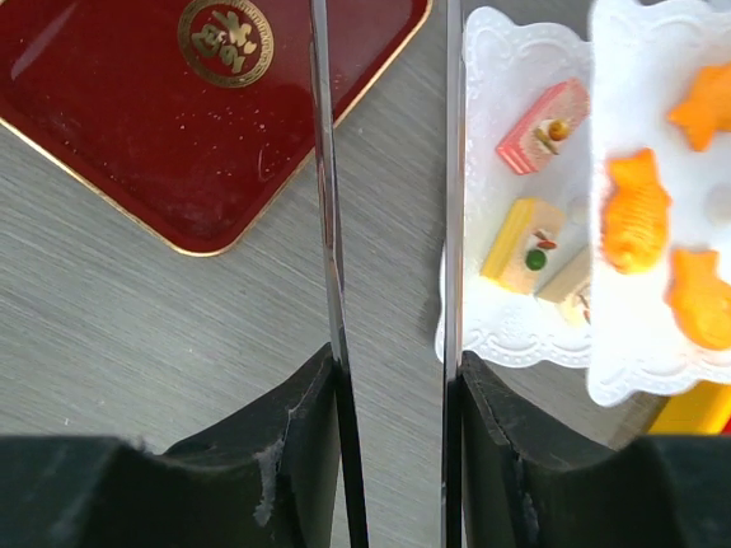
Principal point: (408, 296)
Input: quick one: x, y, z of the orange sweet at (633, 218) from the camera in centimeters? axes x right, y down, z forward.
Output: (10.9, -3.8, 23.9)
